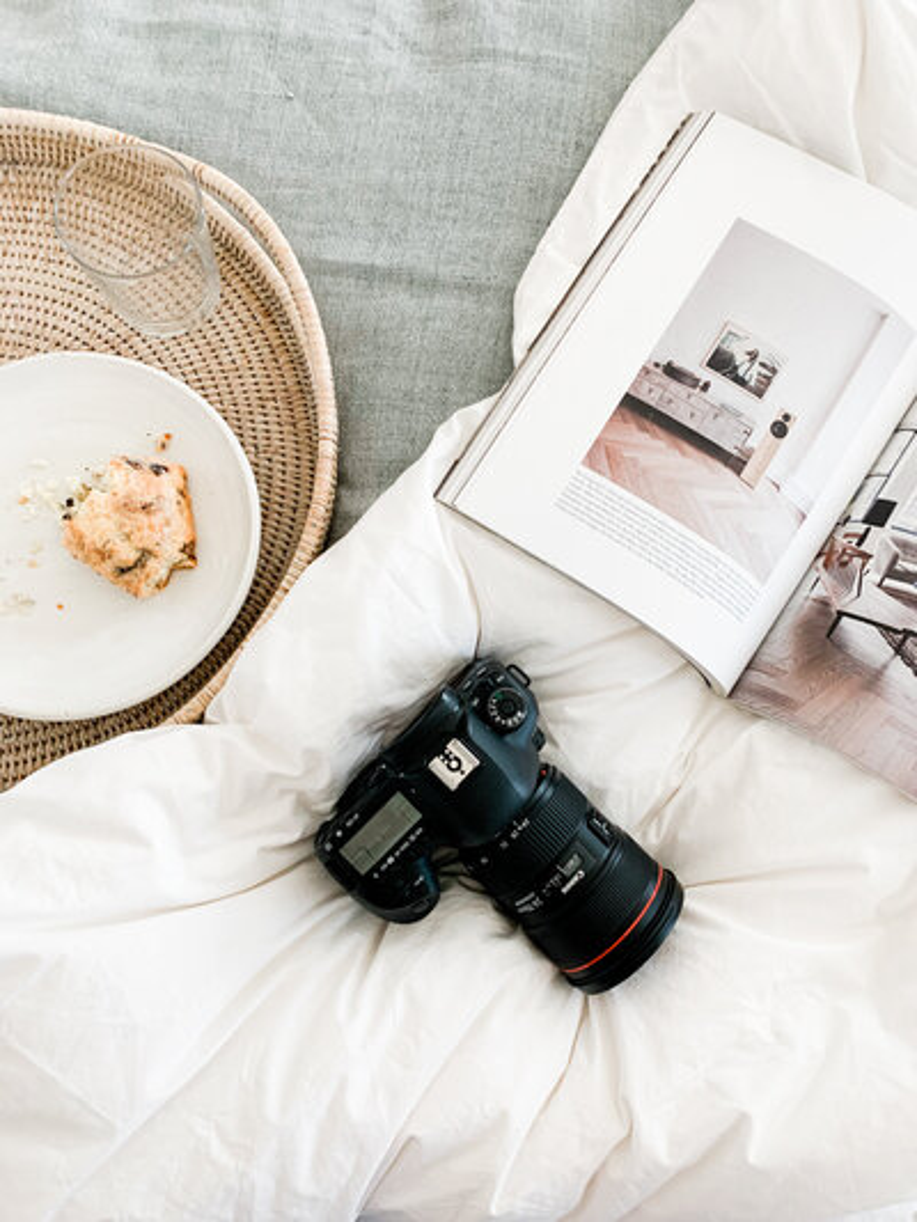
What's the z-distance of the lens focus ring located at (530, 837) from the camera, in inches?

The z-distance from the camera to the lens focus ring located at (530, 837) is 37.3 inches.

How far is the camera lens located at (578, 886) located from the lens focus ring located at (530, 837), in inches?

The estimated distance from the lens focus ring located at (530, 837) to the camera lens located at (578, 886) is 1.5 inches.

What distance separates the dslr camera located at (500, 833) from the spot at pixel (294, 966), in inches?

The straight-line distance between the dslr camera located at (500, 833) and the spot at pixel (294, 966) is 5.5 inches.

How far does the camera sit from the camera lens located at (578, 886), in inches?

The scene depth at the camera lens located at (578, 886) is 37.3 inches.

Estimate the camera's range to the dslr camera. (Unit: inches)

In this image, the depth of the dslr camera is roughly 37.4 inches.

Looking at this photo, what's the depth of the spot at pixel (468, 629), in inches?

The scene depth at the spot at pixel (468, 629) is 39.3 inches.

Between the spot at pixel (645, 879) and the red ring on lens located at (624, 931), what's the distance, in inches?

The vector from the spot at pixel (645, 879) to the red ring on lens located at (624, 931) has a length of 1.3 inches.

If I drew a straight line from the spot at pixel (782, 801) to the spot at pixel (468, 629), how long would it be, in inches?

The distance of the spot at pixel (782, 801) from the spot at pixel (468, 629) is about 8.1 inches.

